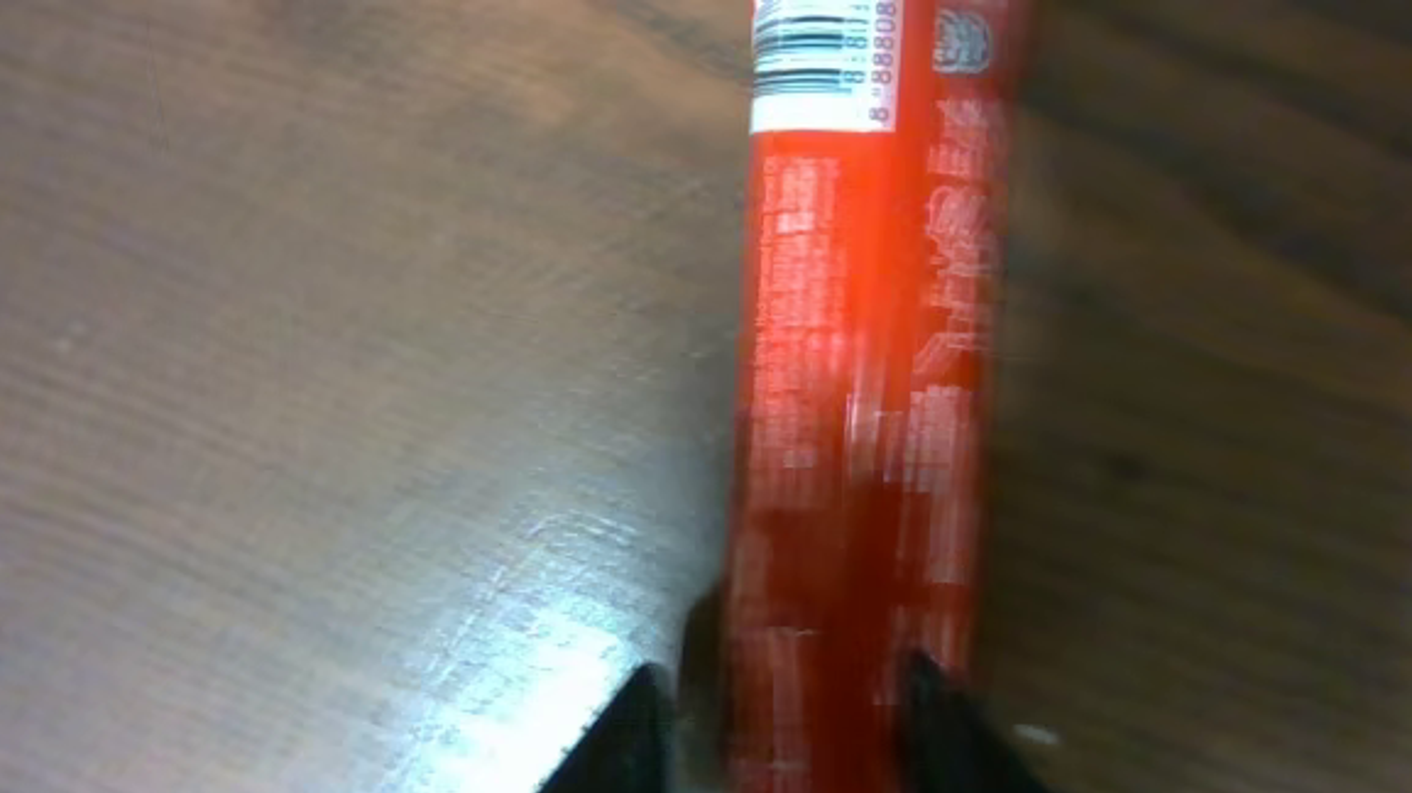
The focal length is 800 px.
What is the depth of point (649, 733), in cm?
7.5
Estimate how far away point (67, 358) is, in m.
0.110
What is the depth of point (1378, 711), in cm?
9.7
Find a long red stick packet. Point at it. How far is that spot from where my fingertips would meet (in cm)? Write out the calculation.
Where the fingertips would meet: at (764, 728), depth ≈ 9.5 cm
Long red stick packet: at (884, 72), depth ≈ 8.9 cm
Ahead = object depth - fingertip depth = 8.9 - 9.5 = -0.6 cm
Right of the fingertips ≈ 1.3 cm
Down from the fingertips ≈ -7.6 cm
Distance = sqrt(ahead^2 + right^2 + down^2) = sqrt((-0.6)^2 + 1.3^2 + (-7.6)^2) = 7.7 cm
